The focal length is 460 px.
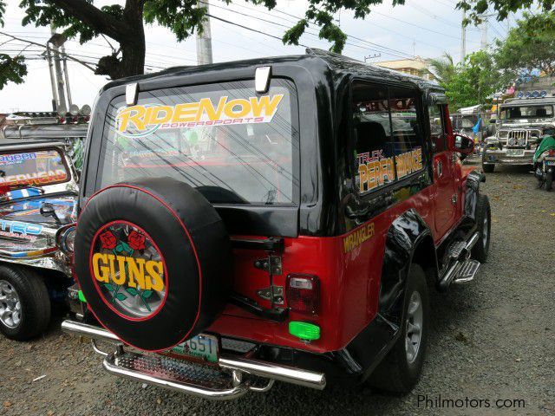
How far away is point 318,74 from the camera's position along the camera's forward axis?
215 cm

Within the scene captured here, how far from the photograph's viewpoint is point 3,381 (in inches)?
133

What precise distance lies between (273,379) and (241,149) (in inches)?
44.7

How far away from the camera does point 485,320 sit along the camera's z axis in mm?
4000

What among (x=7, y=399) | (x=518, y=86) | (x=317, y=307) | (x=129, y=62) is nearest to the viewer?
(x=317, y=307)

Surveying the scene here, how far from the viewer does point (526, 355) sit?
338 cm

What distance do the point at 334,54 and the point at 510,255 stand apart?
4.35m

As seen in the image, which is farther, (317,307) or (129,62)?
(129,62)

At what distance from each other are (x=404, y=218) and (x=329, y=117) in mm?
1056

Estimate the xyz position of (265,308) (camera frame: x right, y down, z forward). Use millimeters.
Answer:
(-57, 485, 2248)

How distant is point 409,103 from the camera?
339cm

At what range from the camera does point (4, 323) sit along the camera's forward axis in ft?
13.2

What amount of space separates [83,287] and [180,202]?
2.52ft

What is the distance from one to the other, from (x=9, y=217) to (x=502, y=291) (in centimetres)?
469

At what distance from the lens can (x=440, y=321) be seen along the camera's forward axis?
3992 mm

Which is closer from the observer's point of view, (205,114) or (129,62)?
(205,114)

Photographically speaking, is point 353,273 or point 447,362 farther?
point 447,362

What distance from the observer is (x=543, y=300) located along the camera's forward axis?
14.3ft

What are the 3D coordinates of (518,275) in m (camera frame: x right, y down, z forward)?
(2.61, 0.73, 5.04)

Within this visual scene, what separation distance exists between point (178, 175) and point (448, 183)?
2.70 metres

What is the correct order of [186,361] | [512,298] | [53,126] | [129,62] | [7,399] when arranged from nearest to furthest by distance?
[186,361]
[7,399]
[512,298]
[129,62]
[53,126]

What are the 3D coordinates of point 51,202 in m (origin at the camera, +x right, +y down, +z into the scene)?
(-2.32, -0.06, 4.76)

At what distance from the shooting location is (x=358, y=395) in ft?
9.70
